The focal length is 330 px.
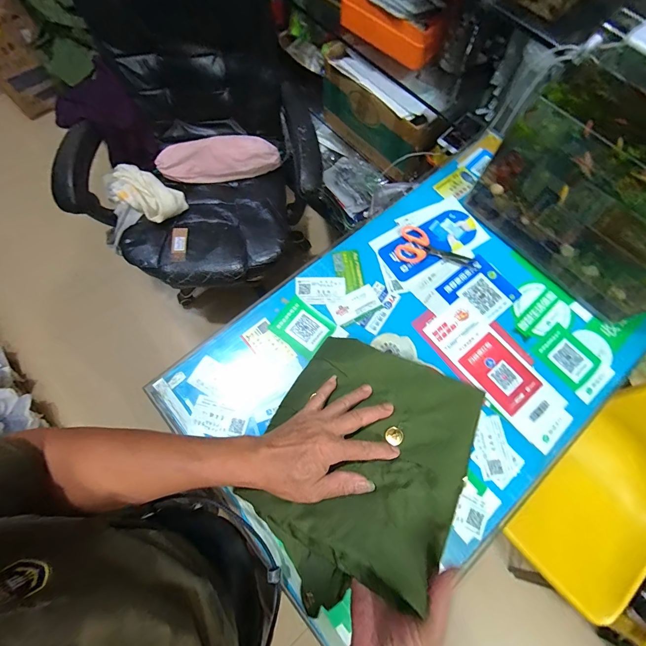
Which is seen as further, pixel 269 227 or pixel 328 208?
pixel 328 208

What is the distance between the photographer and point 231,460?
34.9 cm

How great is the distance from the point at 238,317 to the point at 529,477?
53.3cm

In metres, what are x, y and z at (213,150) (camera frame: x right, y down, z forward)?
(-0.367, -0.579, 1.100)

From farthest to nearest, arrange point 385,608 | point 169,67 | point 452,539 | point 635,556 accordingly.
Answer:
point 169,67, point 635,556, point 452,539, point 385,608

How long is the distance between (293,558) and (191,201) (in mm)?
1109

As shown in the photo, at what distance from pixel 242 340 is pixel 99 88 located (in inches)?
38.02

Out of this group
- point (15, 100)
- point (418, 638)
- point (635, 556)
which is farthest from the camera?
point (15, 100)

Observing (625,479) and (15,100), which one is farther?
(15,100)

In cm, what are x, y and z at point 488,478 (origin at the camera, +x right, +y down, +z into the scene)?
(25.3, 23.7, 49.8)

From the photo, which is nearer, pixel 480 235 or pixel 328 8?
pixel 480 235

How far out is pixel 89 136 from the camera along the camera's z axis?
3.205 feet

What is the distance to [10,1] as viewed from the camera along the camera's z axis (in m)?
1.447

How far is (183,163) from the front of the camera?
110.1 centimetres

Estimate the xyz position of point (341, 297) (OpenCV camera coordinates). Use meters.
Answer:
(0.034, -0.046, 0.593)

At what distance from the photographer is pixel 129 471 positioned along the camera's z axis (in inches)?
12.77

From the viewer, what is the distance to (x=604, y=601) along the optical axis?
782 millimetres

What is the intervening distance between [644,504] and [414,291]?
0.863 metres

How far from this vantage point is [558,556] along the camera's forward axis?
0.861m

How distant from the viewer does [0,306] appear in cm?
151.4

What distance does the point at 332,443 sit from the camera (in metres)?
0.360

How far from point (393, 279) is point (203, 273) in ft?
2.223

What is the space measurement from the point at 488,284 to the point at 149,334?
1.550 metres
